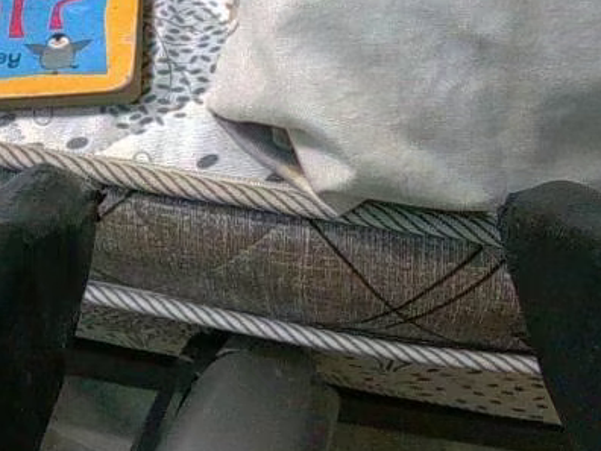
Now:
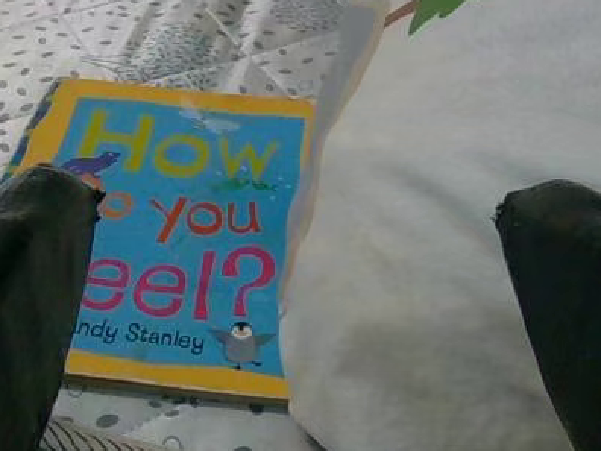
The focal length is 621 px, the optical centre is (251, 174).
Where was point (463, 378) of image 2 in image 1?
[413, 35]
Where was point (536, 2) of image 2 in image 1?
out of view
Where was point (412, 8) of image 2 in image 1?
out of view
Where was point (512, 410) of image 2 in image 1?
[461, 60]
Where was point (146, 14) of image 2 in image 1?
out of view
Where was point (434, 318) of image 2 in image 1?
out of view
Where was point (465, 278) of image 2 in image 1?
out of view
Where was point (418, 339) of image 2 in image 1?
[368, 2]
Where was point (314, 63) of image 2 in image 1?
out of view
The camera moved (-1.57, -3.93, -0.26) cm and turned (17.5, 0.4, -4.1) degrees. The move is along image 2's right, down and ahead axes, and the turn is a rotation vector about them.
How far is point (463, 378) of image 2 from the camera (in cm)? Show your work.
In image 1: (413, 35)
Lens distortion: small
Without the rotation = (413, 35) rotated by (-17.5, -0.4, 4.1) degrees = (408, 238)
Disparity in y = 238 - 378 = -140 px
Pixels from centre = 238 - 174 = 64 px
Depth = (focal length · move down - pixels from centre · move ahead) / disparity = (621 · (-3.93) - 64 · (-0.26)) / (-140) = (-2440.53 - (-16.64)) / (-140) = -2423.89 / (-140) = 17.3 cm
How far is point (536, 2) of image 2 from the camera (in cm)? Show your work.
In image 1: out of view, so can't triangulate
Depth ≈ 19.7 cm
